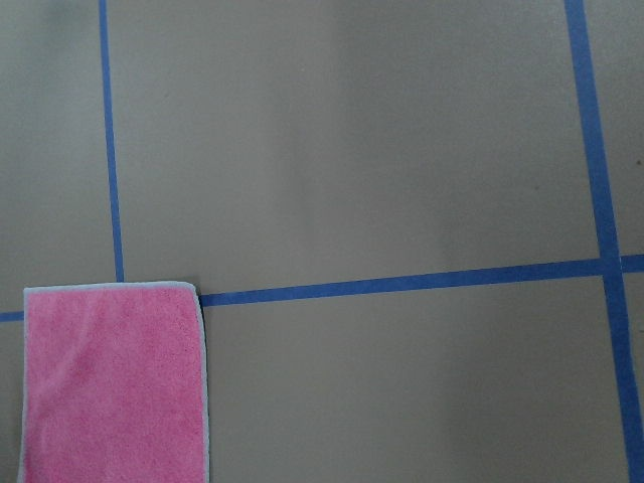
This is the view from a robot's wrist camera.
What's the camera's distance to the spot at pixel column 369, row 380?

33.1 centimetres

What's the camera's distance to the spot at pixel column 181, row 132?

41.2 centimetres

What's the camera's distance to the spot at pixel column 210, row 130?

39.9 centimetres

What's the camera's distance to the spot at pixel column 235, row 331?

38.1 centimetres

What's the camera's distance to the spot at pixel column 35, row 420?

47.8 centimetres

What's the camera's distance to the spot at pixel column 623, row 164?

27.0 centimetres

